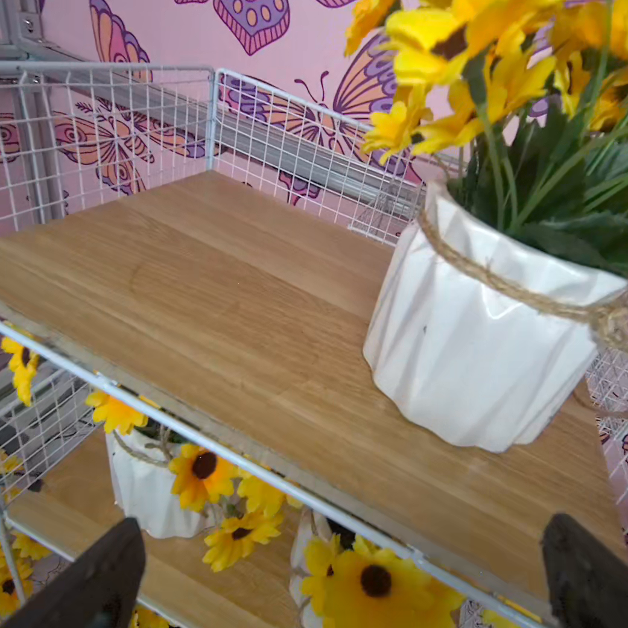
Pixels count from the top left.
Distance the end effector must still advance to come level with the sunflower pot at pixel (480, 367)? 5.8 cm
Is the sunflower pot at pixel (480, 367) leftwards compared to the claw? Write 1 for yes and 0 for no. 0
